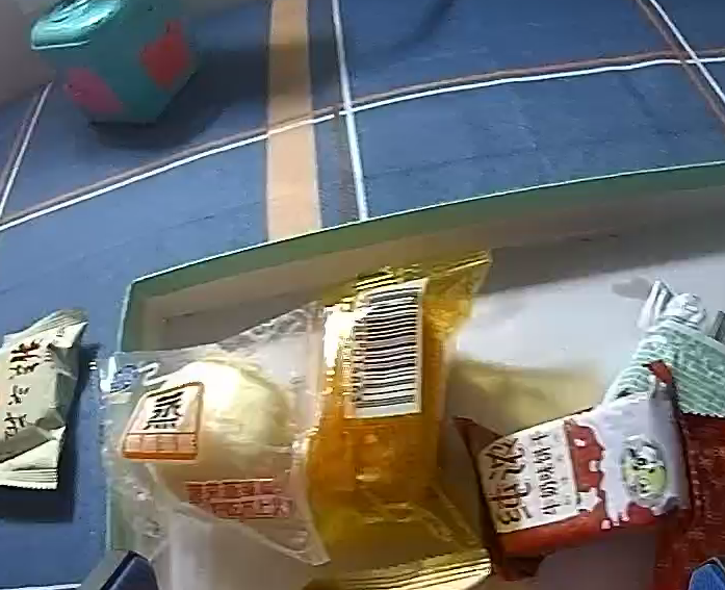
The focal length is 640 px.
The point at 482,19: less than 170 mm from camera?
(a) No (b) Yes
Answer: a
Is the point at 467,250 nearer the camera than the point at 307,81, or is it the reverse?
(a) the point at 467,250 (b) the point at 307,81
Answer: a
Where along the depth axis is the point at 588,229, counting from the camera?
(a) 562 mm (b) 260 mm
Answer: b
